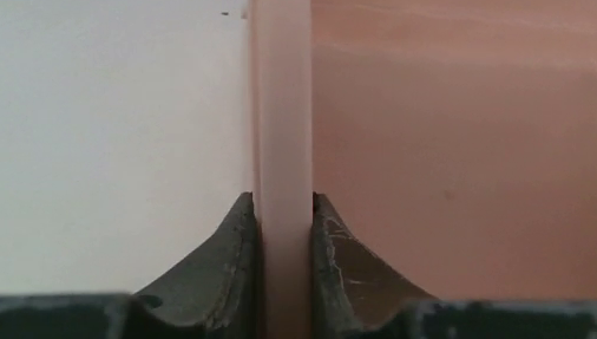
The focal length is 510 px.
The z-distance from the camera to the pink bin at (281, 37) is 11.3 cm.
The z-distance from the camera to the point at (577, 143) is 31.4 cm.
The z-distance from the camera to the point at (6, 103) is 22.3 cm.
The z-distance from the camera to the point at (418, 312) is 3.5 cm.
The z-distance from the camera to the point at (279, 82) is 11.3 cm.
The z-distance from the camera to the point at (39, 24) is 22.7 cm.
